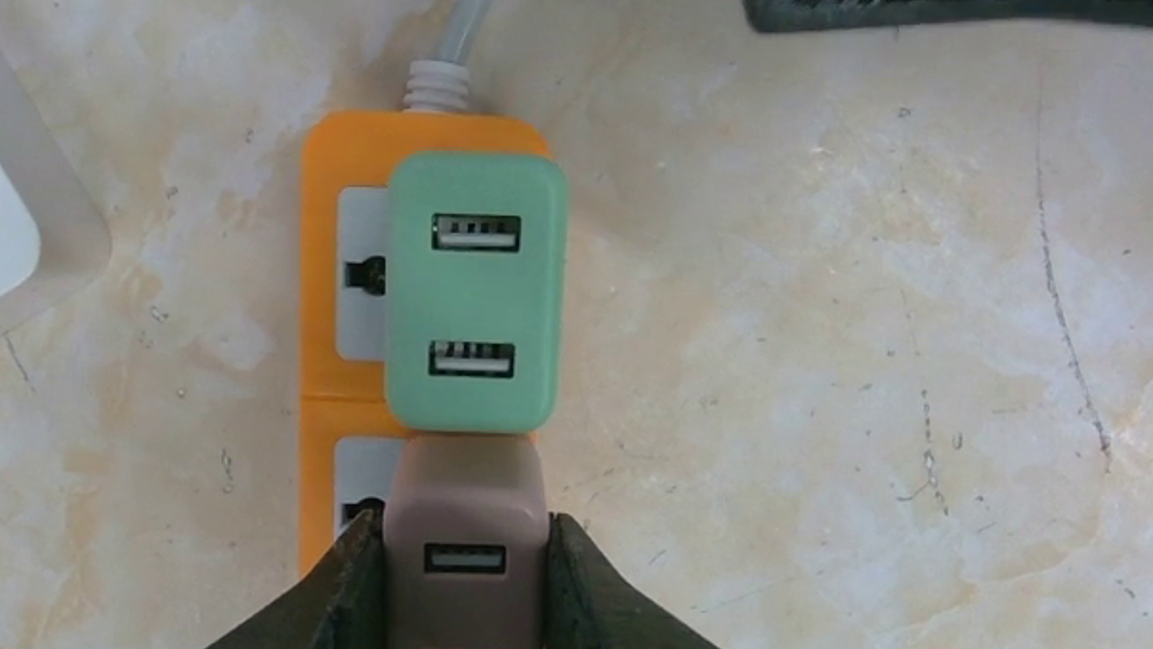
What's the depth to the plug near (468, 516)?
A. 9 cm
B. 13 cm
B
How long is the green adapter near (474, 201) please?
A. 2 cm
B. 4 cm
B
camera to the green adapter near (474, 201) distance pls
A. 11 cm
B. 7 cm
A
